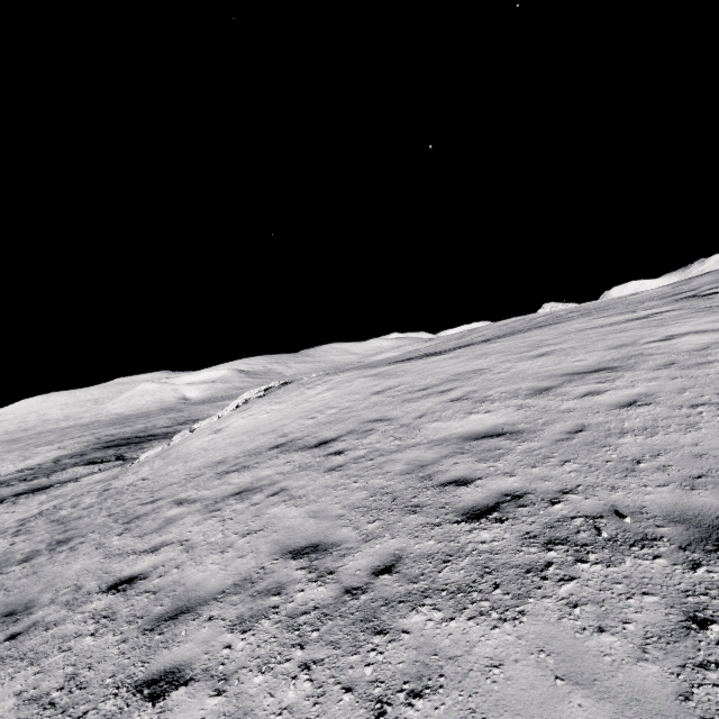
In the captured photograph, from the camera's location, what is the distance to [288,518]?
6059 millimetres

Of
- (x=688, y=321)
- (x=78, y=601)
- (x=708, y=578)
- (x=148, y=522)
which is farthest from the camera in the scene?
(x=688, y=321)

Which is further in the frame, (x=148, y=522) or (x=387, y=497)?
(x=148, y=522)

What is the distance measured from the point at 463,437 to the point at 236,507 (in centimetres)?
493

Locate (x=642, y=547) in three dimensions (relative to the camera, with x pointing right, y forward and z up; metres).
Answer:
(2.47, 3.15, -1.65)

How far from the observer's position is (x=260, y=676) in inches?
120

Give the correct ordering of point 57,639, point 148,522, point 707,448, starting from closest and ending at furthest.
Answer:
point 707,448, point 57,639, point 148,522

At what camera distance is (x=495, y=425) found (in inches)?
299

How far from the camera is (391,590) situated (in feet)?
11.7

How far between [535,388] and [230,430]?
13.2m

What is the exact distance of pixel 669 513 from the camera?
11.4ft

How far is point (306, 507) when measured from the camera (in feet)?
20.6

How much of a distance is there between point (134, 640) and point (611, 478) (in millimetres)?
5973

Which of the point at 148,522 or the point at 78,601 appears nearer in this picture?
the point at 78,601

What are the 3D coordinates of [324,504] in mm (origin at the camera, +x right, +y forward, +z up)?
(-604, 6137, -2483)

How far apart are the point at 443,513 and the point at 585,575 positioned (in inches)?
73.4

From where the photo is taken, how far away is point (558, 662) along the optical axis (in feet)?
7.77

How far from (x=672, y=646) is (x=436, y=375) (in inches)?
444

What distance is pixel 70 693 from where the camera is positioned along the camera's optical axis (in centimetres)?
365

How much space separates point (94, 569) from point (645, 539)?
29.1 feet

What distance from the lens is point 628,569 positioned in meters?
2.96

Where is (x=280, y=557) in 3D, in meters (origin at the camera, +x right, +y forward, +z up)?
(-1.08, 4.91, -2.71)

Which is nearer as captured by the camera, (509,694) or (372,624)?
(509,694)
